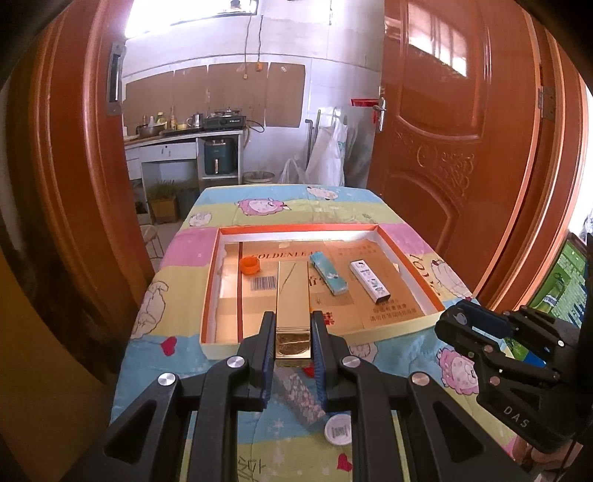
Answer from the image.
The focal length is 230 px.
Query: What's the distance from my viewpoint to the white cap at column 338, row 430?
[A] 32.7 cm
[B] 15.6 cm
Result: B
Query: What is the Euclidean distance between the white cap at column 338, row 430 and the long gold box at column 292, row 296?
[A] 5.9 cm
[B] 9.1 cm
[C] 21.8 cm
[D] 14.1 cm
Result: D
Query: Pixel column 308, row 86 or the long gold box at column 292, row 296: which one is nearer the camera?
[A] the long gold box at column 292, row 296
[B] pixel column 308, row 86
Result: A
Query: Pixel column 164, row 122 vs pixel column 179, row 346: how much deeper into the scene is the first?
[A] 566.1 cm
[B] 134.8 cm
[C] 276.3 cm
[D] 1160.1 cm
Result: B
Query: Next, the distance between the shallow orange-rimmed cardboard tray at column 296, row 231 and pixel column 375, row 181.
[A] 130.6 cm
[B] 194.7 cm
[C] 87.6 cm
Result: C
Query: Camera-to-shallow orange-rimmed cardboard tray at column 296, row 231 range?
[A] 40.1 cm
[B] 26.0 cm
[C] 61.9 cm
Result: A
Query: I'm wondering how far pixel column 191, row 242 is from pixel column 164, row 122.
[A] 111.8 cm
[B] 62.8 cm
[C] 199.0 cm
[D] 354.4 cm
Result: C
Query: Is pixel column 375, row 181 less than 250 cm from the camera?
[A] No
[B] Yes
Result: B
